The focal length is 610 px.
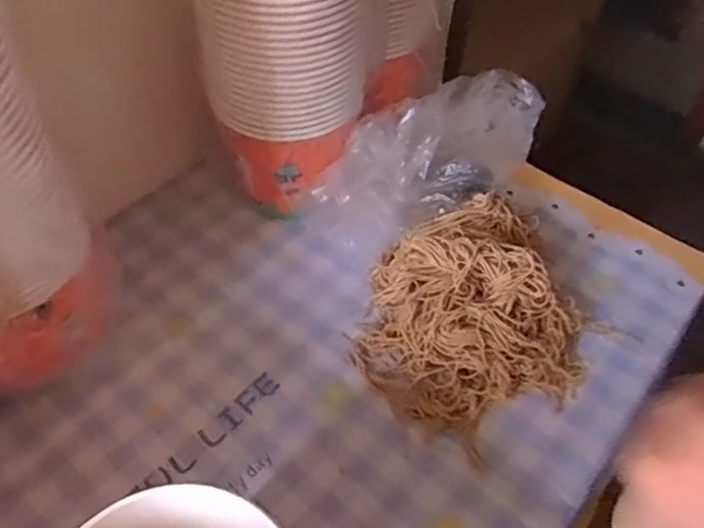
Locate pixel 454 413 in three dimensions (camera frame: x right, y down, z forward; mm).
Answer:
(95, 139, 565)

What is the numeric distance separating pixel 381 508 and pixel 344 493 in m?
0.033

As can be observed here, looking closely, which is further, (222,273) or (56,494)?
(222,273)

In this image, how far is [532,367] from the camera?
585 mm

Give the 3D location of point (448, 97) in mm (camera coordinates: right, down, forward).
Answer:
(108, -187, 682)

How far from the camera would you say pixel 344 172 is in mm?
621

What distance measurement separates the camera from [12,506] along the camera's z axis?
50.8cm

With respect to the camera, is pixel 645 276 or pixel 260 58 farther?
pixel 645 276

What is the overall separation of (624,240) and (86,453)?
0.640 meters

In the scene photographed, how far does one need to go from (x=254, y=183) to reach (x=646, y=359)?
46.2cm

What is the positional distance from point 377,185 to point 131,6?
1.061 feet

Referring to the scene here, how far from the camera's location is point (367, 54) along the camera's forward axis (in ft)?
1.998

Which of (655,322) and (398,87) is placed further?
(398,87)

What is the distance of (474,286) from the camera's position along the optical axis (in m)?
0.621

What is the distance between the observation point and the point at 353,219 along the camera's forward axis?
0.635 meters

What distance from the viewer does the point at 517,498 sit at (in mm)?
531

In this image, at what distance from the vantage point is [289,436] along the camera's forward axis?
55.7cm

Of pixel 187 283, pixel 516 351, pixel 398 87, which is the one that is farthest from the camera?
pixel 398 87

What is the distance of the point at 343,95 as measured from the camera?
1.975 ft

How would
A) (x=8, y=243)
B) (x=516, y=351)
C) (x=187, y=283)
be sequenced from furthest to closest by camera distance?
1. (x=187, y=283)
2. (x=516, y=351)
3. (x=8, y=243)

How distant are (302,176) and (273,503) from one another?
1.120 feet

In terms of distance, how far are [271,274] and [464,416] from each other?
25.4 cm

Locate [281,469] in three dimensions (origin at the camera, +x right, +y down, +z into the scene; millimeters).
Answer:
(-63, 181, 537)
